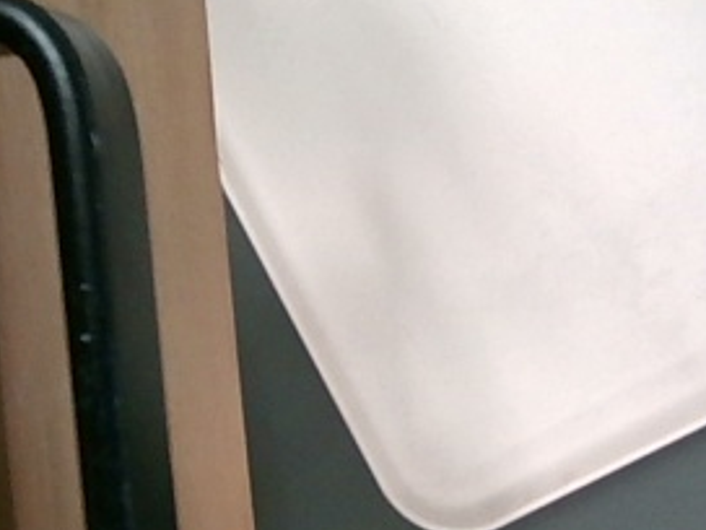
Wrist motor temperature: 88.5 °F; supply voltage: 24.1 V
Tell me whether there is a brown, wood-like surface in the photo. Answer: Yes, there is a brown, wood-like surface on the left.
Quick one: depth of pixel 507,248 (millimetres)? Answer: 392
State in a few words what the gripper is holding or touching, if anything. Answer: Nothing visible in a gripper
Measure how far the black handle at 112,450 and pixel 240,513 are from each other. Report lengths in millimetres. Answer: 99
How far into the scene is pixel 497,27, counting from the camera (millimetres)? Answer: 392
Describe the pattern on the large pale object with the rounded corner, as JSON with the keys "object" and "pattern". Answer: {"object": "large pale object with a rounded corner", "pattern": "plain, with faint smudgy shading"}
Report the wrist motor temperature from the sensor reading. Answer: 88.5 °F
